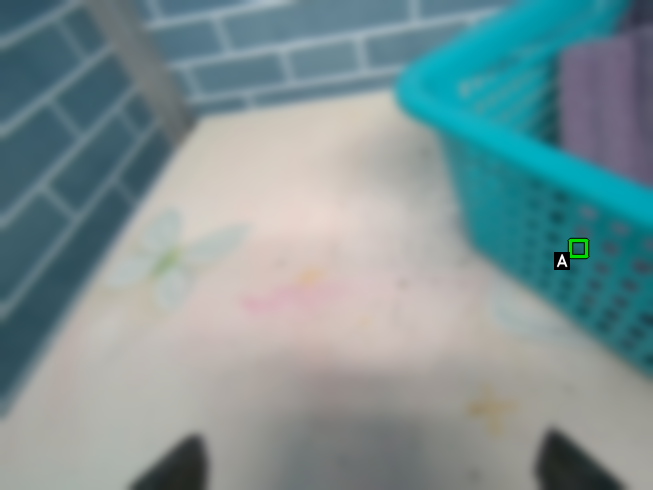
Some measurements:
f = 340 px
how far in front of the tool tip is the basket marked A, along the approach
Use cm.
6.5cm
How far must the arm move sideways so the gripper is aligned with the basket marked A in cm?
right: 8.8cm
